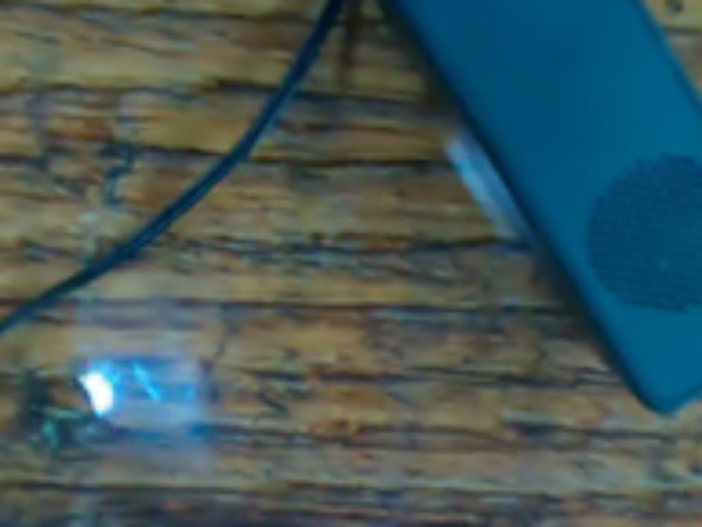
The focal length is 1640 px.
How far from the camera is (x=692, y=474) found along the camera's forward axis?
20.69 inches

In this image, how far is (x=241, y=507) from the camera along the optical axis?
0.515 meters

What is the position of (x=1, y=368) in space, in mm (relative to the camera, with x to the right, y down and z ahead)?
(-106, 32, 501)

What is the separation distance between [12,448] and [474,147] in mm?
168

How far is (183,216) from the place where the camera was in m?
0.500

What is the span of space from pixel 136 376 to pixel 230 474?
0.042 metres

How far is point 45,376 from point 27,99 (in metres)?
0.084

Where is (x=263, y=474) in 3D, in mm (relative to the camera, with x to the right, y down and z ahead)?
(-27, 65, 514)

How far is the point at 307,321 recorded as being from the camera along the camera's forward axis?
508mm

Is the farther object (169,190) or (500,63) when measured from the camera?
(169,190)

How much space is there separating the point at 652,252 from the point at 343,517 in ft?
0.440

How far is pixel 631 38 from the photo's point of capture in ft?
1.466

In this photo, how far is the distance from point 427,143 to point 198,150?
70 mm

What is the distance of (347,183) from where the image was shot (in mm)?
503

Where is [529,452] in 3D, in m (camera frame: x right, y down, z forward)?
(0.056, 0.059, 0.520)

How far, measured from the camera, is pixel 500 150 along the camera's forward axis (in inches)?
17.59

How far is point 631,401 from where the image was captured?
52.0 cm

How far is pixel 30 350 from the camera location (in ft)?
1.644
